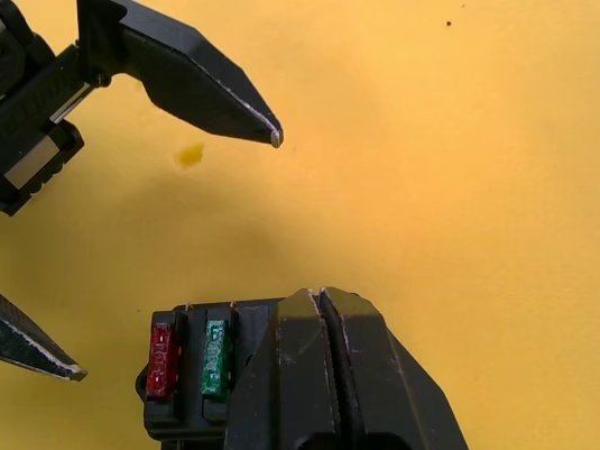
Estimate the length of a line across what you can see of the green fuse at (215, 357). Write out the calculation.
Real span ≈ 2.1 cm
Endpoints: (214, 396), (217, 320)
Apparent span = √((217 - 214)² + (396 - 320)²) = 76 px
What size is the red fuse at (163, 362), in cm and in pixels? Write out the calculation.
Real span ≈ 2.1 cm
Endpoints: (159, 400), (168, 323)
Apparent span = √((168 - 159)² + (400 - 323)²) = 78 px
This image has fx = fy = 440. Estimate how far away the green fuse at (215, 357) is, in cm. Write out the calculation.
Depth = focal length × real span / apparent span = 440 × 2.1 / 76 = 12.2 cm
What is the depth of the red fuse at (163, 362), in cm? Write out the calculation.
Depth = focal length × real span / apparent span = 440 × 2.1 / 78 = 11.8 cm
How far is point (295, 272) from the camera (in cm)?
15.2
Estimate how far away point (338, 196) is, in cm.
16.3
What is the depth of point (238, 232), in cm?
15.8
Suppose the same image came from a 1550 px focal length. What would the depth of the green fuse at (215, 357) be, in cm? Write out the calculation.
Depth = focal length × real span / apparent span = 1550 × 2.1 / 76 = 42.8 cm
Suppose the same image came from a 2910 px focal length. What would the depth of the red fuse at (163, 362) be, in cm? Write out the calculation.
Depth = focal length × real span / apparent span = 2910 × 2.1 / 78 = 78.3 cm
